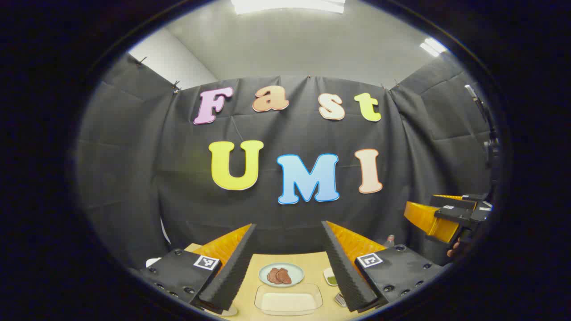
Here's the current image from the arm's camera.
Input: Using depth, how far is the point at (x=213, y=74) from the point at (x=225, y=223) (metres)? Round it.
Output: ~2.85 metres
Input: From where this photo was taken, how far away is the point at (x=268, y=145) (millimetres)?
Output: ~875 millimetres
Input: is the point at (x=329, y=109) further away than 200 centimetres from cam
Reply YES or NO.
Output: NO
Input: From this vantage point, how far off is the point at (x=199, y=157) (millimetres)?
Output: ~840 millimetres
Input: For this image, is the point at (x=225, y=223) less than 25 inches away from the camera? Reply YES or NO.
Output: NO
